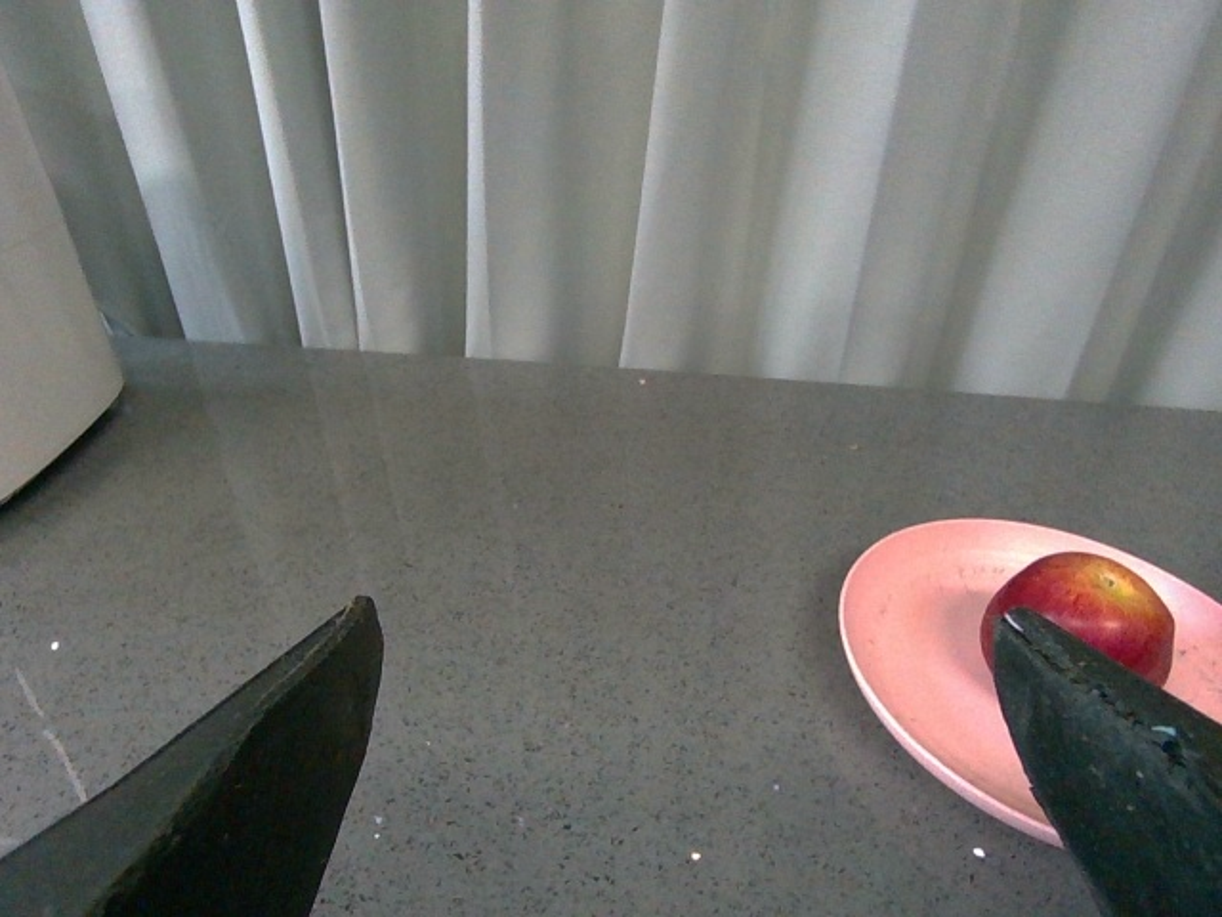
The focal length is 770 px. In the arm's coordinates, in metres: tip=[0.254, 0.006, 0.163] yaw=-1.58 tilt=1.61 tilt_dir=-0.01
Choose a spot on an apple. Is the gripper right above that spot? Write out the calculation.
Apple: at (1089, 593)
Going straight down, the gripper lands: below the picture
Error right in the picture ≈ 0.224 m
Error up in the picture ≈ 0.212 m
Picture right, in the arm's axes = (cos(yaw), sin(yaw)) = (cos(-1.58), sin(-1.58)) = (-0.009, -1.000)
Picture up, in the arm's axes = (-sin(yaw), cos(yaw)) = (1.000, -0.009)
Move = error right * picture right + error up * picture up = 0.224 * (-0.009, -1.000) + 0.212 * (1.000, -0.009) = (0.210, -0.226) m
Target = tip + move = (0.254, 0.006) + (0.210, -0.226) = (0.464, -0.220) m
Distance to move = sqrt(0.210^2 + (-0.226)^2) = 0.309 m
Lined up (within 0.02 m)? 0.309 >= 0.02, so no
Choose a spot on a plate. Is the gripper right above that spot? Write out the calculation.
Plate: at (919, 591)
Going straight down, the gripper lands: below the picture
Error right in the picture ≈ 0.186 m
Error up in the picture ≈ 0.296 m
Picture right, in the arm's axes = (cos(yaw), sin(yaw)) = (cos(-1.58), sin(-1.58)) = (-0.009, -1.000)
Picture up, in the arm's axes = (-sin(yaw), cos(yaw)) = (1.000, -0.009)
Move = error right * picture right + error up * picture up = 0.186 * (-0.009, -1.000) + 0.296 * (1.000, -0.009) = (0.294, -0.189) m
Target = tip + move = (0.254, 0.006) + (0.294, -0.189) = (0.548, -0.183) m
Distance to move = sqrt(0.294^2 + (-0.189)^2) = 0.350 m
Lined up (within 0.02 m)? 0.350 >= 0.02, so no
